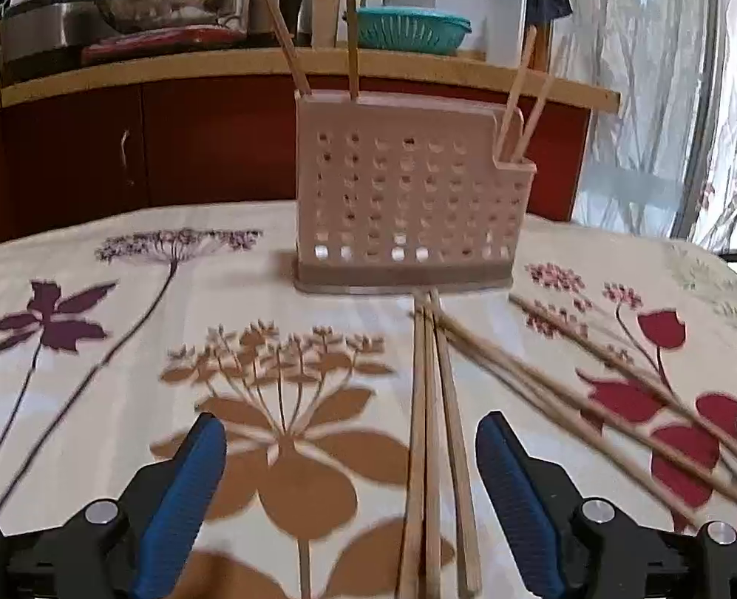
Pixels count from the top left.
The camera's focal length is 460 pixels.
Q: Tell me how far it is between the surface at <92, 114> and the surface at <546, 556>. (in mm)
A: It comes to 851 millimetres.
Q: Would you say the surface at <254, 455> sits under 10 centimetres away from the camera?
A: No
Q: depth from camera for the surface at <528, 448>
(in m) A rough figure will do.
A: Looks like 0.22 metres.
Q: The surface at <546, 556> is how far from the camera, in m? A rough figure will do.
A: Maybe 0.07 metres.
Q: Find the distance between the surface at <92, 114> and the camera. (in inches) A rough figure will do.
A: Roughly 25 inches from the viewpoint.
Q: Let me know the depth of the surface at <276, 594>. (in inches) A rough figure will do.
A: It's roughly 6 inches from the lens.
